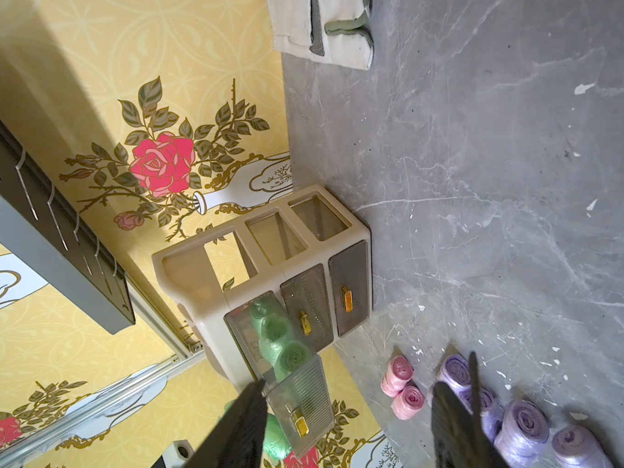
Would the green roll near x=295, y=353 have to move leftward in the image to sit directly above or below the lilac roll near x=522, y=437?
no
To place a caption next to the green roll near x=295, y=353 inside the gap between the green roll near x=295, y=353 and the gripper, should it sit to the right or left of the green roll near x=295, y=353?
right
